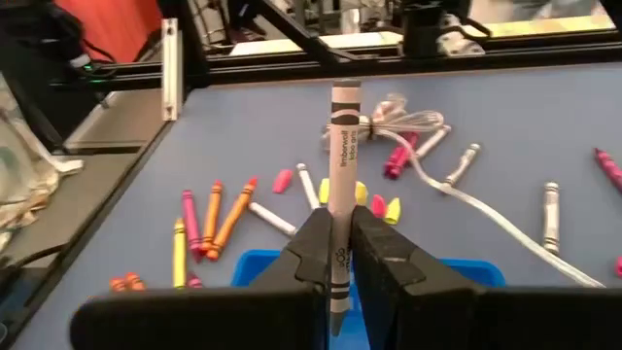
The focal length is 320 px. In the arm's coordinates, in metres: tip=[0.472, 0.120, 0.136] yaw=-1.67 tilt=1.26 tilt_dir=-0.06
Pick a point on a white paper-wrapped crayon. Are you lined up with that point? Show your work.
White paper-wrapped crayon: at (342, 146)
Spot straight below the gripper: (340, 227)
Offset right in the image ≈ 0.002 m
Offset up in the image ≈ 0.005 m
Image right, in the arm's axes = (cos(yaw), sin(yaw)) = (cos(-1.67), sin(-1.67)) = (-0.099, -0.995)
Image up, in the arm's axes = (-sin(yaw), cos(yaw)) = (0.995, -0.099)
Move = offset right × image right + offset up × image up = 0.002 × (-0.099, -0.995) + 0.005 × (0.995, -0.099) = (0.005, -0.002) m
Goal = tip + move = (0.472, 0.120) + (0.005, -0.002) = (0.477, 0.118) m
Length of the move = √(0.005² + (-0.002)²) = 0.005 m
Lined up (within 0.02 m)? 0.005 < 0.02, so yes
